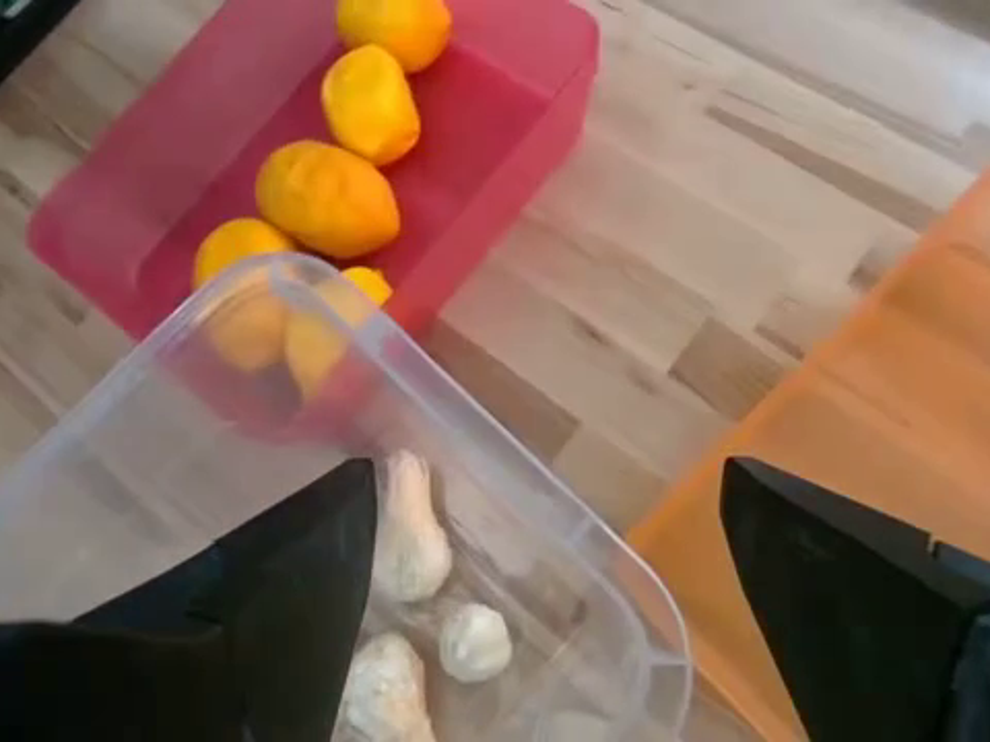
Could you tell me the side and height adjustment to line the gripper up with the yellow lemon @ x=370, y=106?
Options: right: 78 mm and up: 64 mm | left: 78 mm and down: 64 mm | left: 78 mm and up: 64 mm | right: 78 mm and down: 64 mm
left: 78 mm and up: 64 mm
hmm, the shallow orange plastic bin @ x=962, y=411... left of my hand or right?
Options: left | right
right
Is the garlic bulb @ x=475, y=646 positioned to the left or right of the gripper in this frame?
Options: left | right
left
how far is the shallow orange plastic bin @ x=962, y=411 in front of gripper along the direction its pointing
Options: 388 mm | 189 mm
189 mm
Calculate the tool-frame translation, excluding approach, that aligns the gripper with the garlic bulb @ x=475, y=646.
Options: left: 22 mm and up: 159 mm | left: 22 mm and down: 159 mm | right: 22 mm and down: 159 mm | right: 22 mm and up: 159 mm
left: 22 mm and down: 159 mm
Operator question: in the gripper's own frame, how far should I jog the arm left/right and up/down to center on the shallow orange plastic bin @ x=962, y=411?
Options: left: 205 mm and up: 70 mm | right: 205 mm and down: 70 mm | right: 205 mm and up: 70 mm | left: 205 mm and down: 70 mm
right: 205 mm and down: 70 mm
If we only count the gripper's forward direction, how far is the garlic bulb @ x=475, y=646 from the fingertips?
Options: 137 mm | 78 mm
137 mm
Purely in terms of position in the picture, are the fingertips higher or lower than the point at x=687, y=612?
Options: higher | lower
higher
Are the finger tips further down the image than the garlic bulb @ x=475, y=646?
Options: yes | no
no
